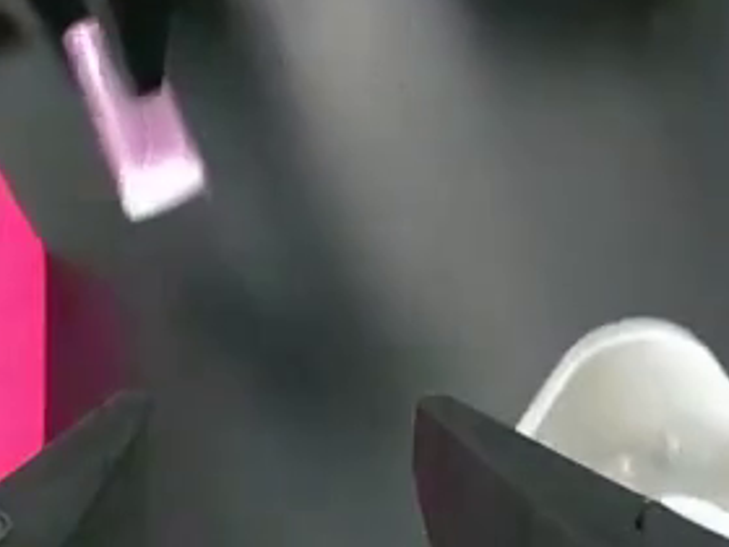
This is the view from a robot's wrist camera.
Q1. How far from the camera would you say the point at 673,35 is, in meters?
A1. Estimated at 0.392 m.

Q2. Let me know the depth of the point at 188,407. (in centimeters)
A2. 34.9 cm or so.

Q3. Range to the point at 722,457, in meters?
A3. Close to 0.280 m.

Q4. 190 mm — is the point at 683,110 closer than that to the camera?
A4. no

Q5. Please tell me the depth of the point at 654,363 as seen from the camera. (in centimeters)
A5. I'd estimate 25.1 cm.

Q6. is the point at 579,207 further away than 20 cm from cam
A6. yes

